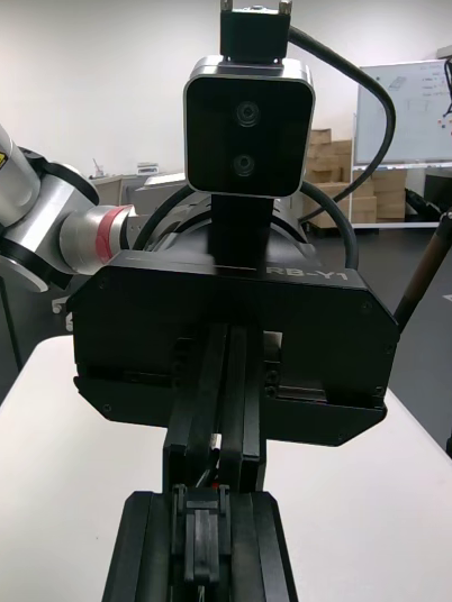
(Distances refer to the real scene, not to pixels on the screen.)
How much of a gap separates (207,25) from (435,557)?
16.309 ft

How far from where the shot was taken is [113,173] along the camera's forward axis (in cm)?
474.2

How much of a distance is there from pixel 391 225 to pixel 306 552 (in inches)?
200.38

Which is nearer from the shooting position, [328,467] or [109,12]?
[328,467]

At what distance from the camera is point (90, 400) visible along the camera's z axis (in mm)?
171

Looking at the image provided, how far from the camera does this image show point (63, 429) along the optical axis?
2.432ft

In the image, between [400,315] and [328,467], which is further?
[400,315]

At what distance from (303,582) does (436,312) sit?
9.629 feet

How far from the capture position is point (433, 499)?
58.3 centimetres

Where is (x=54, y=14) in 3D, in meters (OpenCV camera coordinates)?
(-1.662, -2.791, 4.111)

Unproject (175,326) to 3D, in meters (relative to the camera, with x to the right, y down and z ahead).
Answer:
(-0.018, 0.009, 0.162)

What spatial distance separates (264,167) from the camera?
0.163m

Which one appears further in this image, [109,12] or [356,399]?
[109,12]

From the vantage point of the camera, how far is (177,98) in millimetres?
4545

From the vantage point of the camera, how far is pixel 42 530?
54.8 cm

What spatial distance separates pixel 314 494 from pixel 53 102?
15.725ft

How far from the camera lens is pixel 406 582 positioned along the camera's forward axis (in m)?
0.478
